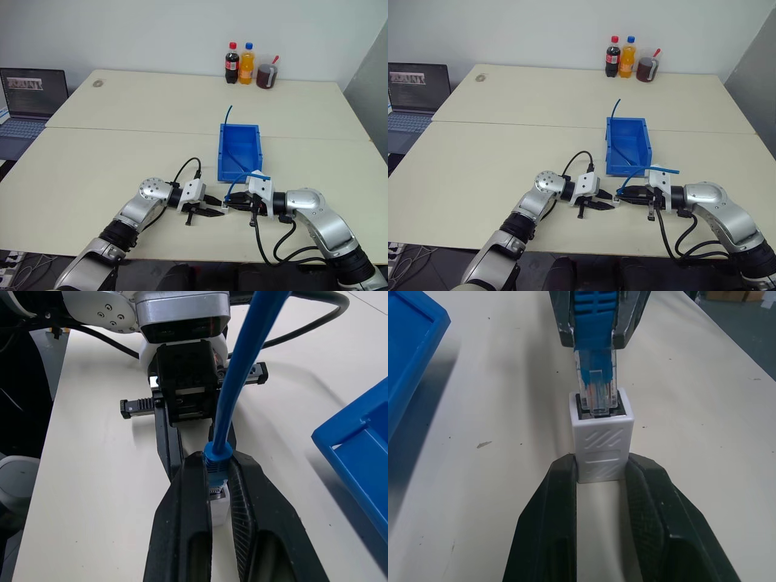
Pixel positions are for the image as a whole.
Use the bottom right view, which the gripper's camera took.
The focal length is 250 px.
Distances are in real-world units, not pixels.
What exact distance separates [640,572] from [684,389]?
10.5 cm

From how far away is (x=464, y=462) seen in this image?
111mm

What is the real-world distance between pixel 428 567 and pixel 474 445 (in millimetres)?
53

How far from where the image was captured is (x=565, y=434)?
120 mm

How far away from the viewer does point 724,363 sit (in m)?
0.161

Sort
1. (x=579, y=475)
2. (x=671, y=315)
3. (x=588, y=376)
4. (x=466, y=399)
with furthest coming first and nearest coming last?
(x=671, y=315), (x=466, y=399), (x=579, y=475), (x=588, y=376)

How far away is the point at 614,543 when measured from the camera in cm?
8.6

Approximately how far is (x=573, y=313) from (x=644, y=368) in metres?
0.098

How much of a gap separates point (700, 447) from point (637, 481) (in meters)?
0.051

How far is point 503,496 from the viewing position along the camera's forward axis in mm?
99

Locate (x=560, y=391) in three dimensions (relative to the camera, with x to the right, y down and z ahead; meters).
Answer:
(-0.012, -0.026, 0.142)

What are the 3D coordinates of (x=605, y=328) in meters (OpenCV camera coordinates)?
(0.007, -0.030, 0.068)

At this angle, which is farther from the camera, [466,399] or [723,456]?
[466,399]

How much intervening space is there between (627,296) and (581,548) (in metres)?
0.079

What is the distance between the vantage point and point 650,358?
0.163 m

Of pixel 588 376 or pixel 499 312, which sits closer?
pixel 588 376

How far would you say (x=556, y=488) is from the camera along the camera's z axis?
0.073 m

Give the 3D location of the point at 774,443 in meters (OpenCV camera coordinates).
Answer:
(0.091, 0.004, 0.116)

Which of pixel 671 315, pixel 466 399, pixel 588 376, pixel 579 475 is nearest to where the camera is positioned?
pixel 588 376

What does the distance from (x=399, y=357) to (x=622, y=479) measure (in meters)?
0.107

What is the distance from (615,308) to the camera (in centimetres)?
6.6

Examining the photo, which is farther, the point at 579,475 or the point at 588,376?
the point at 579,475

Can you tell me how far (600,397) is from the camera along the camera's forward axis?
0.264 feet
